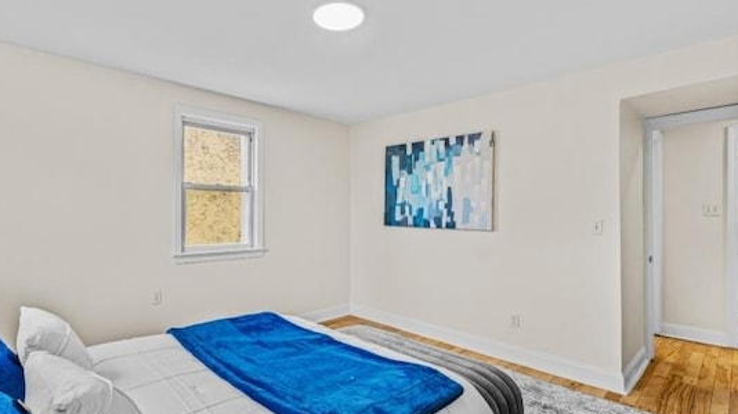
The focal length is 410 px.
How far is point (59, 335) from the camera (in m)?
1.708
